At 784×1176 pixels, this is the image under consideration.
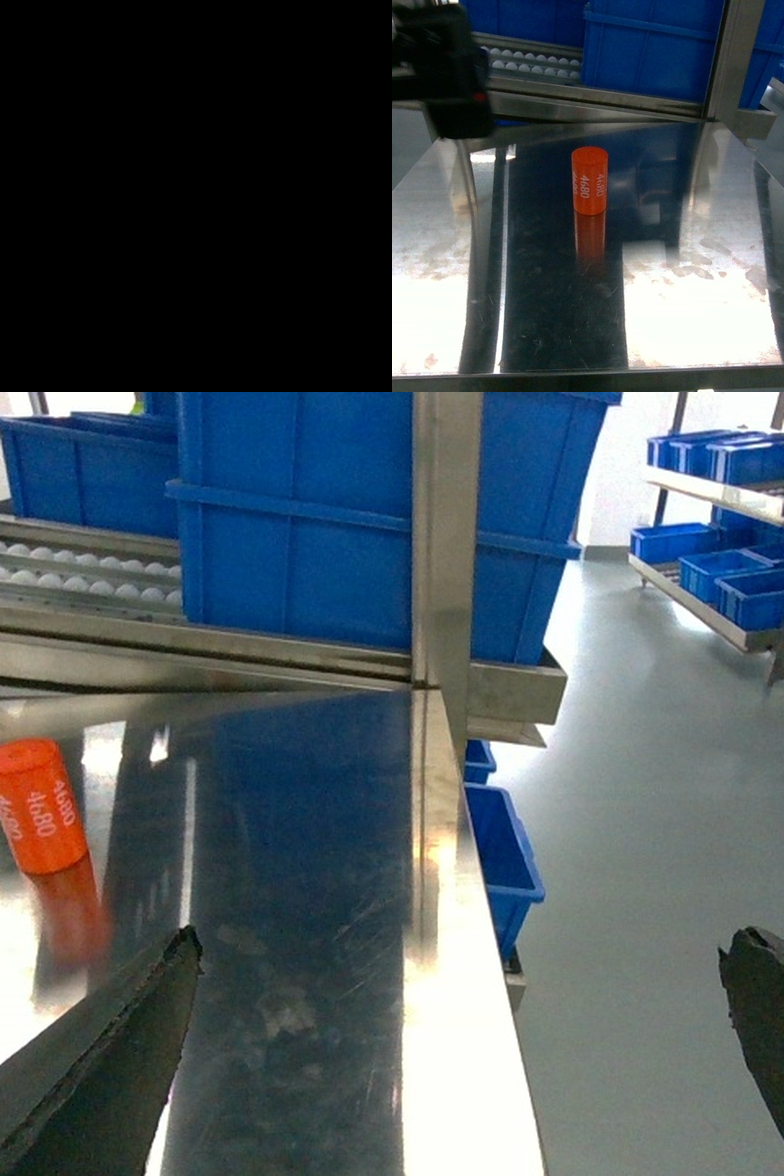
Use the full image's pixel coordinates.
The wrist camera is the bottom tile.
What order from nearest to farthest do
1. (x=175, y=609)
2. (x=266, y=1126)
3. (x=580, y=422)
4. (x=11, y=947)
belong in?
(x=266, y=1126)
(x=11, y=947)
(x=580, y=422)
(x=175, y=609)

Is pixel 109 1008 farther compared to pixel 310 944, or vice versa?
pixel 310 944

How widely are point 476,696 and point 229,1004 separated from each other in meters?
0.561

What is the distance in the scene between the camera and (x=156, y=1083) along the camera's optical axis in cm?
8.9

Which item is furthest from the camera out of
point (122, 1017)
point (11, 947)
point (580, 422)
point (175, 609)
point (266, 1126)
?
point (175, 609)

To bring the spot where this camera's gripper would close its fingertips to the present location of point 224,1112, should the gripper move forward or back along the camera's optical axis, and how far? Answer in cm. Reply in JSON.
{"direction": "forward", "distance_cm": 19.6}

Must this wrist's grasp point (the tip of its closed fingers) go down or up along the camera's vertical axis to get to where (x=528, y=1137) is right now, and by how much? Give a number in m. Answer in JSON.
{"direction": "down", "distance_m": 0.133}

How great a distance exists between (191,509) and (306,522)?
0.429 feet

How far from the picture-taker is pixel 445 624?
723 millimetres

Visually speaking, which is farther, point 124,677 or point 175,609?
point 175,609

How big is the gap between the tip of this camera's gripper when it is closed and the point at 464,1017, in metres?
0.267

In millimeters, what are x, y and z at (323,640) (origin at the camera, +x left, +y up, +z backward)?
(83, 175, -805)

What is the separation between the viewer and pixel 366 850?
1.581 ft

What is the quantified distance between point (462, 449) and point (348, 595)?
0.227 metres

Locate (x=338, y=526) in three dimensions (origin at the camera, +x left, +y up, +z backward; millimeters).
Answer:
(62, 299, -763)

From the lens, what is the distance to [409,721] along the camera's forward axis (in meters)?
0.690

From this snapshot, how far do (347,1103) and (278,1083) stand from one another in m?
0.035

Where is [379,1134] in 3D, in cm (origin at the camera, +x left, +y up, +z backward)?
(0.5, -15.7, -28.8)

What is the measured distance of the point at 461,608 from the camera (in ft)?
2.339

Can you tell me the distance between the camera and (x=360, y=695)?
74.8 cm

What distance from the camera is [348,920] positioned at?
415 mm

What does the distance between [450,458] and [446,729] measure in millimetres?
264

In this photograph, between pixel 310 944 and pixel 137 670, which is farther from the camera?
pixel 137 670

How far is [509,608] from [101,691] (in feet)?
1.630

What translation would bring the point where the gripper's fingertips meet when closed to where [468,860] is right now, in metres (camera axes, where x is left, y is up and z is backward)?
(-0.045, -0.030, -0.371)

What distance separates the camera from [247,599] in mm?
813

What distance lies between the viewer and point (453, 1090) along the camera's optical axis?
30.7 centimetres
